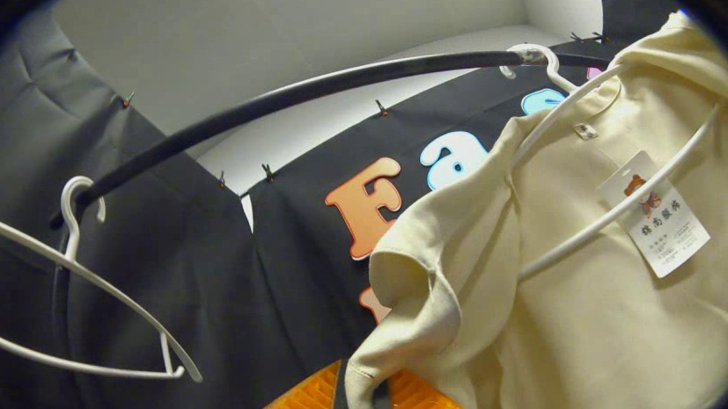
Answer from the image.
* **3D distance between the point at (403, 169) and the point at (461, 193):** 0.77 metres
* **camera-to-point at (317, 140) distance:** 1.50 metres
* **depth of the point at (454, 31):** 1.69 metres
